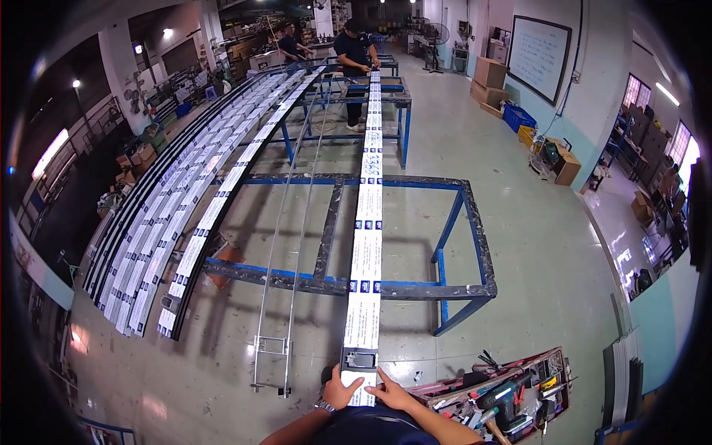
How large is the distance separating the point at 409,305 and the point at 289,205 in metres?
1.401

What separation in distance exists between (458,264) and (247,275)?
1.407 m

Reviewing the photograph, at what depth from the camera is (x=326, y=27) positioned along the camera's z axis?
4.099 metres

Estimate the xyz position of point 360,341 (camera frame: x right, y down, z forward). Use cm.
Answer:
(0.5, 36.1, 57.8)

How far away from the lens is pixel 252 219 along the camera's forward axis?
6.548 feet

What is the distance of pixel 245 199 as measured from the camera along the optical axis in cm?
208.2

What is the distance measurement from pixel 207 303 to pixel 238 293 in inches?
11.88

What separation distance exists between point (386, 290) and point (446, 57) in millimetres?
6724

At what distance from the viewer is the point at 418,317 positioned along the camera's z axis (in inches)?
53.84

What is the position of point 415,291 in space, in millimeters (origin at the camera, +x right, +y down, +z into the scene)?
(191, 259, 723)

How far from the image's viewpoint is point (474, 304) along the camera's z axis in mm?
826

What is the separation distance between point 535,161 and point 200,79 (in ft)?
23.860

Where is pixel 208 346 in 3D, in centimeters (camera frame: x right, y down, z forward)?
(-112.5, 98.1, 120.9)

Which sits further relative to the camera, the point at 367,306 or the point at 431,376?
the point at 431,376

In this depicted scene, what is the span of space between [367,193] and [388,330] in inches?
37.04

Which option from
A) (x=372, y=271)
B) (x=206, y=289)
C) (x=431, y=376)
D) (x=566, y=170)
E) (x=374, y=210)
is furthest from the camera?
(x=566, y=170)

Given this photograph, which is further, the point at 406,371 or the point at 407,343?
the point at 407,343

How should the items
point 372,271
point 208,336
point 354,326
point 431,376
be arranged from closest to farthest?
1. point 354,326
2. point 372,271
3. point 431,376
4. point 208,336

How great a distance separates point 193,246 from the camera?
0.802m

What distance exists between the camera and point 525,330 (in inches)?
45.15

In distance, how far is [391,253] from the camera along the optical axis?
5.703 ft

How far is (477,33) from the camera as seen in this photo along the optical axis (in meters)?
3.667

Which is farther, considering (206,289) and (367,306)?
(206,289)
